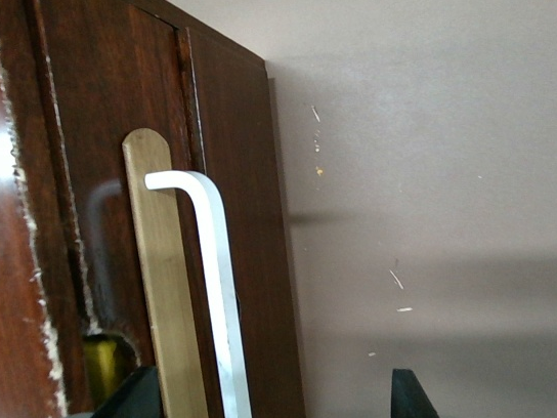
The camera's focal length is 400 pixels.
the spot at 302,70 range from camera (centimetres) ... 31
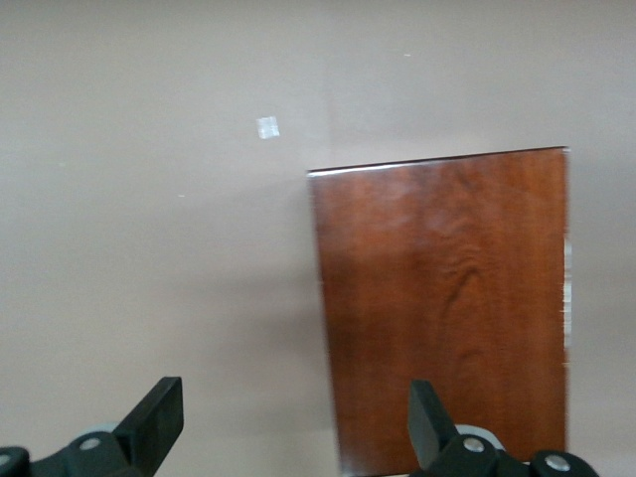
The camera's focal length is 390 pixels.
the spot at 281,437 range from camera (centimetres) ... 65
